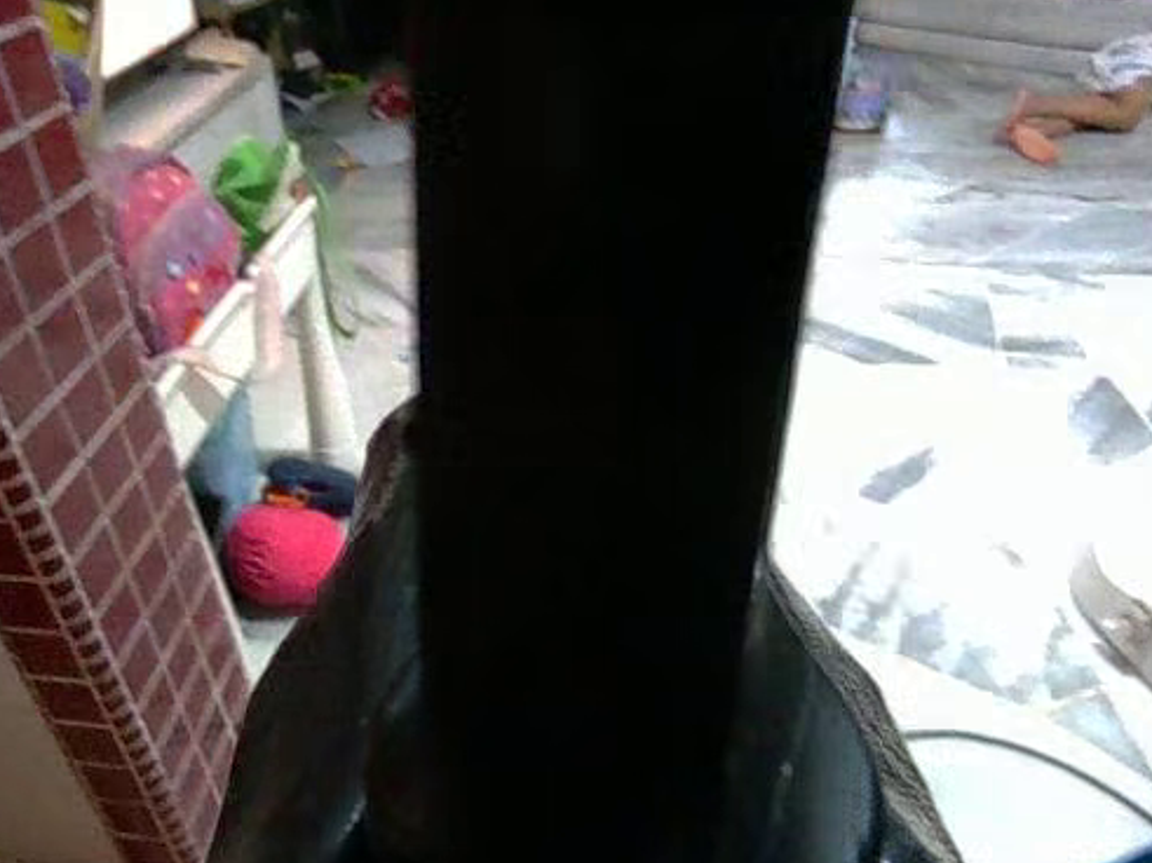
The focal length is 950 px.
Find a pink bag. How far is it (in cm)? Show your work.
Location: (177, 235)
Opposite edges: (151, 154), (201, 323)
Size in the image = √((201 − 151)² + (323 − 154)²) = 176 px
Actual size ≈ 17.4 cm
Distance = focal length × actual size ÷ size in the image = 950 × 17.4 ÷ 176 = 93.9 cm
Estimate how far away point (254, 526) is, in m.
1.127
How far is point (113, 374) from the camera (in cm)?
66.5
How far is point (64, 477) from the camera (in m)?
0.610
